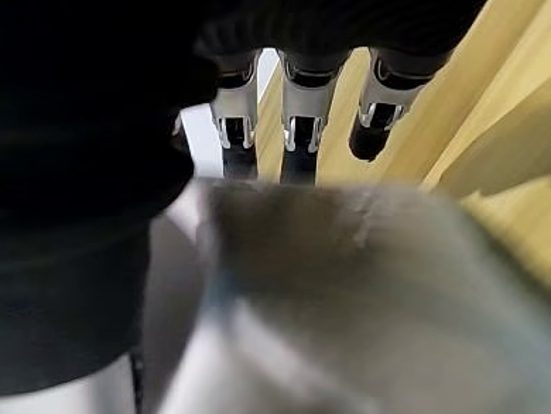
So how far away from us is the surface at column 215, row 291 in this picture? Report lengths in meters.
0.10
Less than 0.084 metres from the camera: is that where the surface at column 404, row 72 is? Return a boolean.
False
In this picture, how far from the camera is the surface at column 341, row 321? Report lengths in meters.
0.11
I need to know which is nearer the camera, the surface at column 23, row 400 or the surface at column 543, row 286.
surface at column 23, row 400
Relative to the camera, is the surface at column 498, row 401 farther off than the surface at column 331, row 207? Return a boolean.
False
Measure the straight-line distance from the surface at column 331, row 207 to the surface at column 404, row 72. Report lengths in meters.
0.05
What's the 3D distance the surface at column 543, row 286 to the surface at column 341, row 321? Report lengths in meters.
0.06
